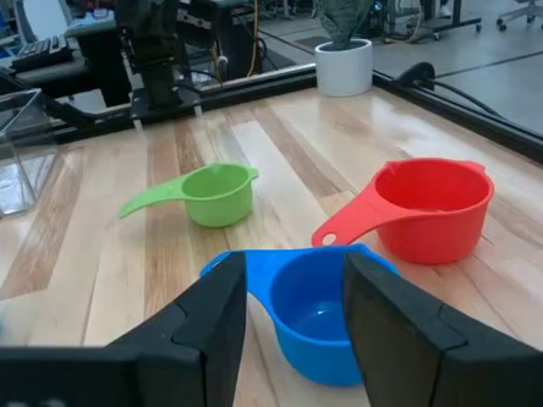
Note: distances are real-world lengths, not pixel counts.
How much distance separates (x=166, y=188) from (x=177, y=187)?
0.044 ft

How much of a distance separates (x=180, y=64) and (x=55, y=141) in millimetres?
249

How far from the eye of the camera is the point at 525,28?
12.460 ft

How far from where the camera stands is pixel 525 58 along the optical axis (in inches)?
127.88

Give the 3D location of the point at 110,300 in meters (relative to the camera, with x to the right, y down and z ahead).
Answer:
(-0.128, 0.077, 0.309)

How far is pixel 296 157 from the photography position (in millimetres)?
474

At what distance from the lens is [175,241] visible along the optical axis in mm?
364

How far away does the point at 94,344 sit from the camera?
0.893 ft

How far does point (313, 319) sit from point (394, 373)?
19.6 centimetres

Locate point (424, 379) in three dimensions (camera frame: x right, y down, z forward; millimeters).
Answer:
(24, 28, 63)

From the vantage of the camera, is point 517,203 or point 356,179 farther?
point 356,179

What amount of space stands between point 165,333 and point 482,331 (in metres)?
0.051

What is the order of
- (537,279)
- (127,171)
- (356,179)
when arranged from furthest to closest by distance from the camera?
(127,171)
(356,179)
(537,279)

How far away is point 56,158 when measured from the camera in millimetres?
597

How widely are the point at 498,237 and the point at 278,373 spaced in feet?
0.656

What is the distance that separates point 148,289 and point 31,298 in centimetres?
10.4

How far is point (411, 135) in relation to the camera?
1.569 feet

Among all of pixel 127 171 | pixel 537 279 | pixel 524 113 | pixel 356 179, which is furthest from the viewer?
pixel 524 113

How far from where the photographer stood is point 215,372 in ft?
0.219

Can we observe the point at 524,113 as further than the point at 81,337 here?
Yes

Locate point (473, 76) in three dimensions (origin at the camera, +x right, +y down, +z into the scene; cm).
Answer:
(156.6, -98.7, 308.0)

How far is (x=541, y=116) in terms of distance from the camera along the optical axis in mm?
2333

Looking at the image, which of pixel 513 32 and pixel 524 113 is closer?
pixel 524 113
